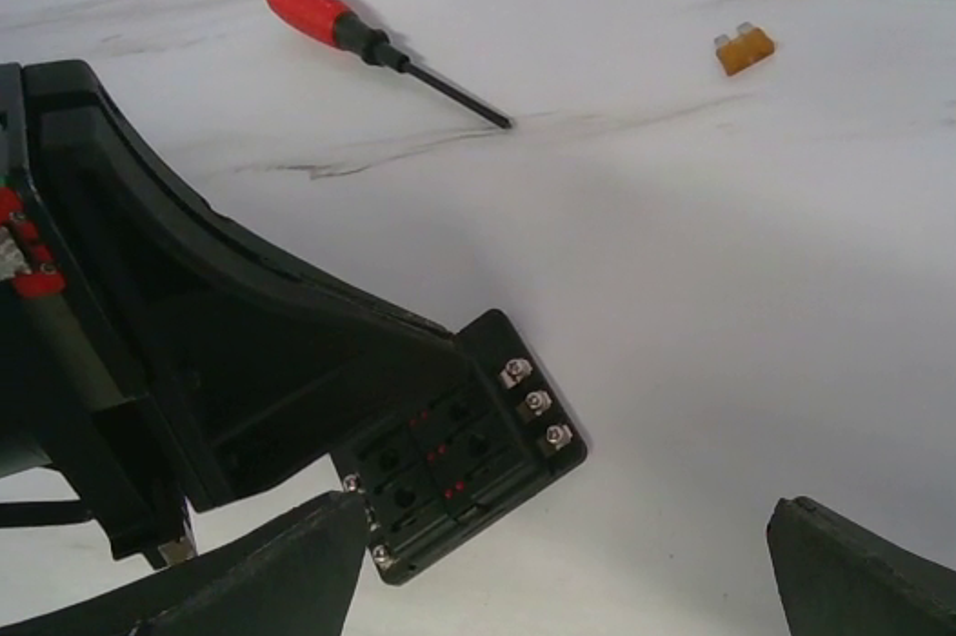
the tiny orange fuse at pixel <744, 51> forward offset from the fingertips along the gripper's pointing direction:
19.8 cm
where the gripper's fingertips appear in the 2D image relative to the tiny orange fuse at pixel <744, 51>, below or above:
below
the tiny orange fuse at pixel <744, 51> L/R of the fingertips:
right
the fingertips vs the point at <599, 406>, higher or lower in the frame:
lower
